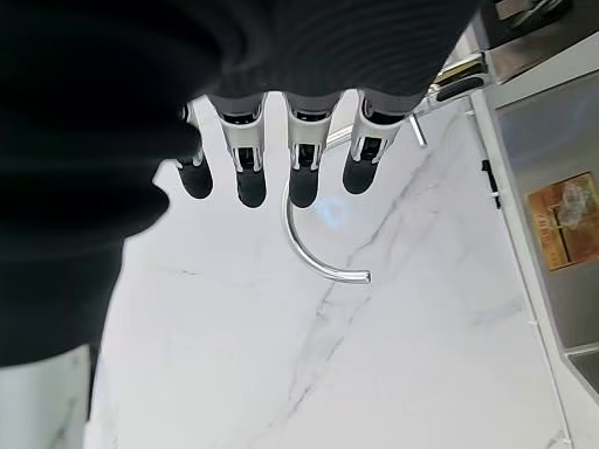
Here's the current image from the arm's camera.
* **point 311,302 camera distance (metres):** 0.71
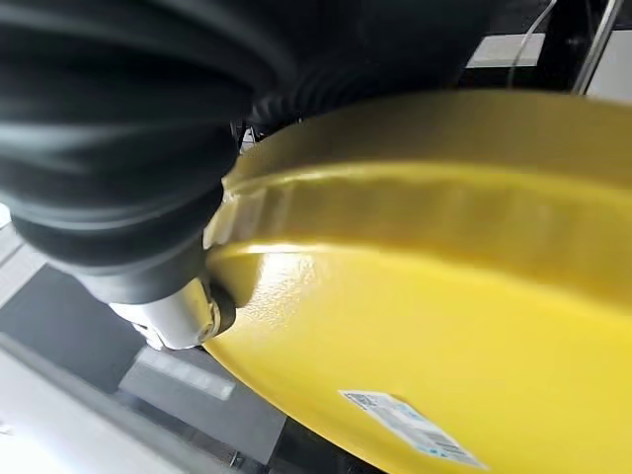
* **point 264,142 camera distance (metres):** 0.09
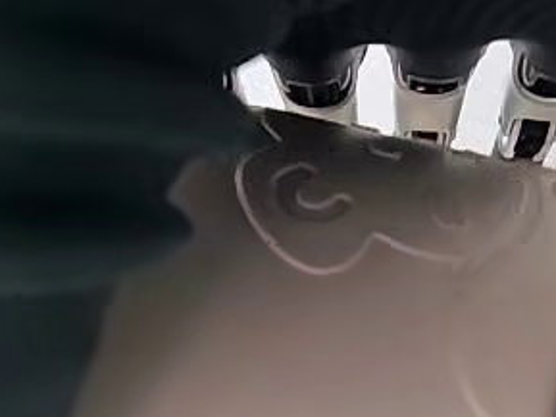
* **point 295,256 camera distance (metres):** 0.09
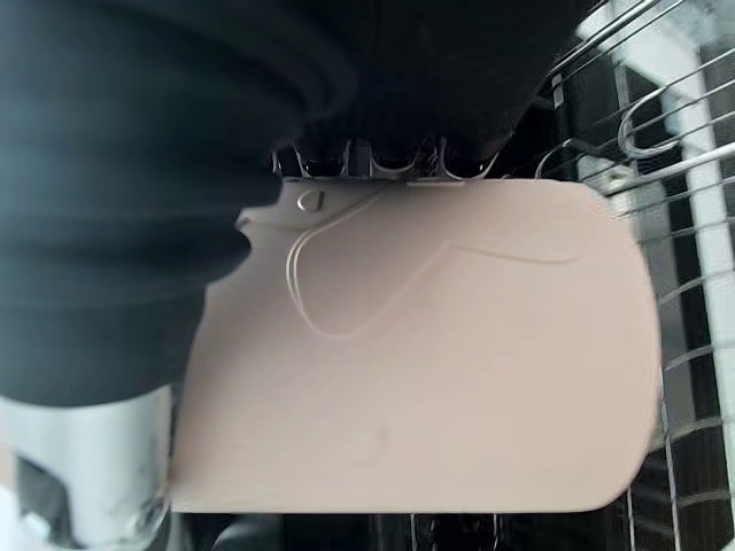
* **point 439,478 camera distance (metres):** 0.08
